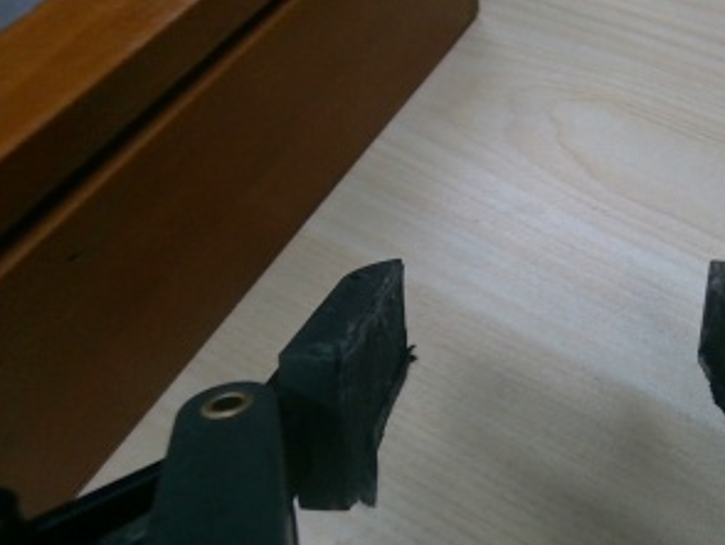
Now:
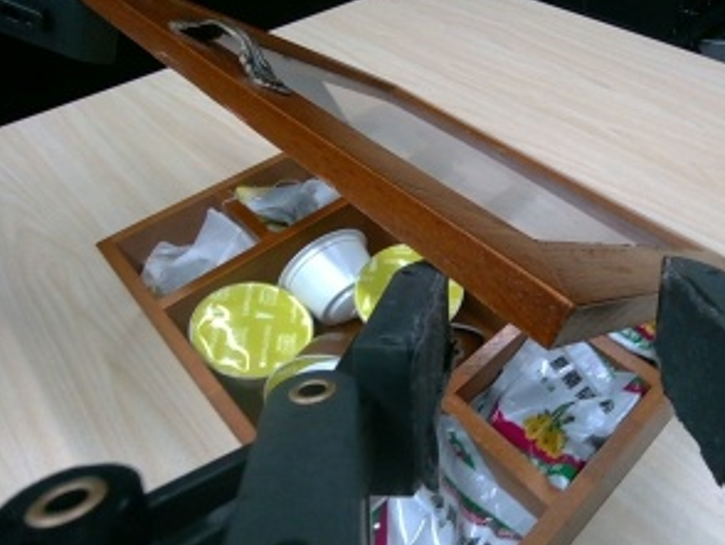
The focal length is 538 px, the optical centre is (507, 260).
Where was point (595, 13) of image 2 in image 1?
out of view
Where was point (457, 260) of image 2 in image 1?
moved
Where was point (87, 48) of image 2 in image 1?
out of view
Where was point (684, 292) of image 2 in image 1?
on the gripper
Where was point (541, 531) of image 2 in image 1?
out of view
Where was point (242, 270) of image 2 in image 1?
out of view
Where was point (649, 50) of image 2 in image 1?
out of view
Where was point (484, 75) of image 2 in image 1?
out of view
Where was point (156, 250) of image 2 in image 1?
out of view
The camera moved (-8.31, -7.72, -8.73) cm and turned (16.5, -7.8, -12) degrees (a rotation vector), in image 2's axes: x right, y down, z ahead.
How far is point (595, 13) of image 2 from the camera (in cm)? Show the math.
In image 1: out of view, so can't triangulate
Depth ~ 169.7 cm
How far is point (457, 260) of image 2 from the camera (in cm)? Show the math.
In image 1: it moved, so can't triangulate
Depth ~ 9.1 cm
